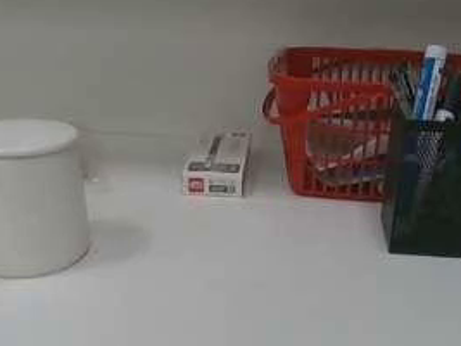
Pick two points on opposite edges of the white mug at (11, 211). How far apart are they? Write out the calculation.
Actual span ≈ 11.9 cm
Edges: (5, 278), (20, 118)
Span in the image = √((20 − 5)² + (278 − 118)²) = 161 px
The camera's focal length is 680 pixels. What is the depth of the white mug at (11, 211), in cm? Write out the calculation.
Distance from the camera = focal length × actual span / span in the image = 680 × 11.9 / 161 = 50.3 cm
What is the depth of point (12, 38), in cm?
80.4
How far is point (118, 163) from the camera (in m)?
0.727
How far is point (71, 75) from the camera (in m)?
0.811
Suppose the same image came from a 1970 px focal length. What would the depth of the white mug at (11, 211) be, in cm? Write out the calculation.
Distance from the camera = focal length × actual span / span in the image = 1970 × 11.9 / 161 = 145.6 cm
